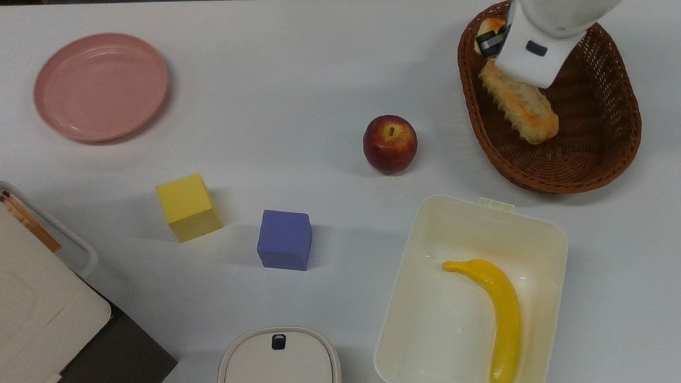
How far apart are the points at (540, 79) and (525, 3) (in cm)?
7.7
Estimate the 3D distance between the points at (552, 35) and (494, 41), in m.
0.134
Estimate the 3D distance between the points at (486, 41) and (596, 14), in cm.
21.6
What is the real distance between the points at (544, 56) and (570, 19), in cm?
7.2
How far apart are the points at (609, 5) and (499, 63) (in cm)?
13.6
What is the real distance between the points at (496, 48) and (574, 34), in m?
0.154
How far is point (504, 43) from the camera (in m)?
0.659
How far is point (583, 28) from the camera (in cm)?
63.2
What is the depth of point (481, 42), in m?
0.775
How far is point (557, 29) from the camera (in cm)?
63.0
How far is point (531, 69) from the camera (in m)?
0.663
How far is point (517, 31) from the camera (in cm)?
65.3
